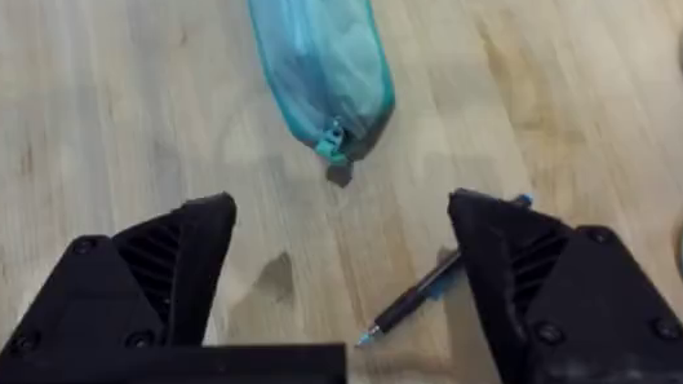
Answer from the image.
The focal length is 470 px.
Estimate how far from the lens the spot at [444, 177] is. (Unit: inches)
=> 12.6 in
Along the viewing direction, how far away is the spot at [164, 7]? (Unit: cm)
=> 35.4 cm
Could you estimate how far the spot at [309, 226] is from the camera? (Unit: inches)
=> 12.5 in
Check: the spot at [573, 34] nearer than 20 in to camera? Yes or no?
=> yes
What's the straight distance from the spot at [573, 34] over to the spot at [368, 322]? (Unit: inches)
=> 9.9 in
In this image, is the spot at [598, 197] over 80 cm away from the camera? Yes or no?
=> no
